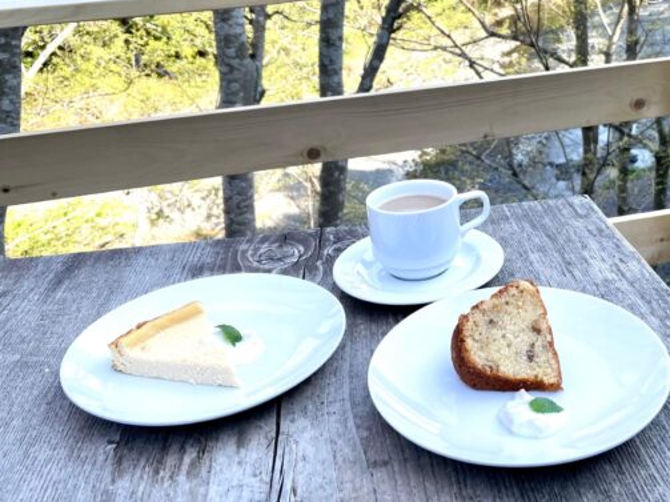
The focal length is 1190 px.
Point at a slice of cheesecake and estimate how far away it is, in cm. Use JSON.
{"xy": [175, 349], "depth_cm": 85.6}
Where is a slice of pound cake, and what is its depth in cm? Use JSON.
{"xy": [506, 342], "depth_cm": 84.5}
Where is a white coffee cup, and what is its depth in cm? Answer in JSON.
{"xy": [418, 227], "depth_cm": 96.2}
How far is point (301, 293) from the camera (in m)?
0.953
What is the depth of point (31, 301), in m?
1.004
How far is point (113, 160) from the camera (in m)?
1.424
